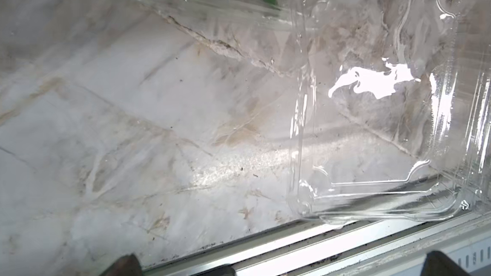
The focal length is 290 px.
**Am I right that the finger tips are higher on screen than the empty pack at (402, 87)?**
No.

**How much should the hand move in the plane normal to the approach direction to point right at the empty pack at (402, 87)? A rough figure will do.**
The gripper should go 12 centimetres right and 3 centimetres down.

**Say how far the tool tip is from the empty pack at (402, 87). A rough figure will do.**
The empty pack at (402, 87) is 25 centimetres away.

